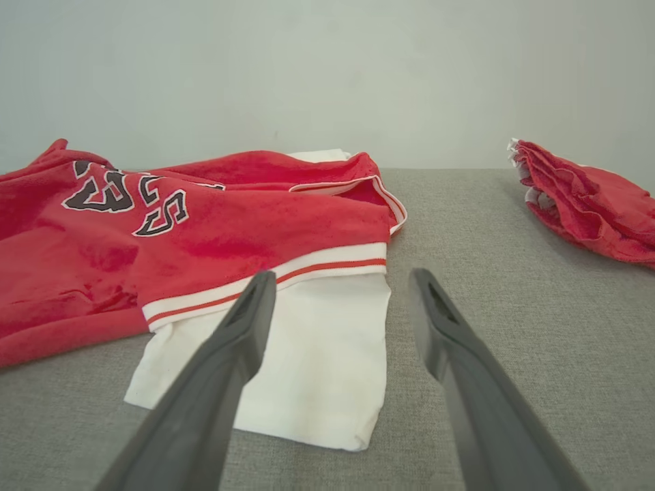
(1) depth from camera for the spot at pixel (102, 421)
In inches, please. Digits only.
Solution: 7.2
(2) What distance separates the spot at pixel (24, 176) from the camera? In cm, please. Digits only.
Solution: 30.9
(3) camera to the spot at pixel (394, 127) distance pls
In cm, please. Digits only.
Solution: 58.2
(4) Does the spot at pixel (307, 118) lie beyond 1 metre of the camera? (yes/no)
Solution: No
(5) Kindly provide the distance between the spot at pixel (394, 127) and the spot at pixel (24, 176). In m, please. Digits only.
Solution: 0.495
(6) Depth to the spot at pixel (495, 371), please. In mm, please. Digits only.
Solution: 70
